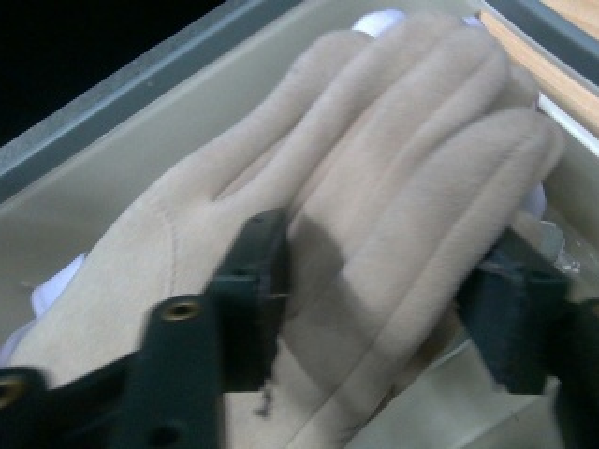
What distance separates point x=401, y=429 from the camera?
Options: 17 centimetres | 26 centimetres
17 centimetres

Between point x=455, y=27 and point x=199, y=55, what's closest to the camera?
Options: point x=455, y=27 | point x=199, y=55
point x=455, y=27

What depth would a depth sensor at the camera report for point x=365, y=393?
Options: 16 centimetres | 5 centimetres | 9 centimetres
9 centimetres

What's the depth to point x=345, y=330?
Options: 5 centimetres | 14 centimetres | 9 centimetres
9 centimetres

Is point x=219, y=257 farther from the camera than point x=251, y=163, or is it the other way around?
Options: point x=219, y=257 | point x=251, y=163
point x=251, y=163

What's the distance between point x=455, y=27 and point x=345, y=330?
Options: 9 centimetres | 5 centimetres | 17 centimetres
9 centimetres

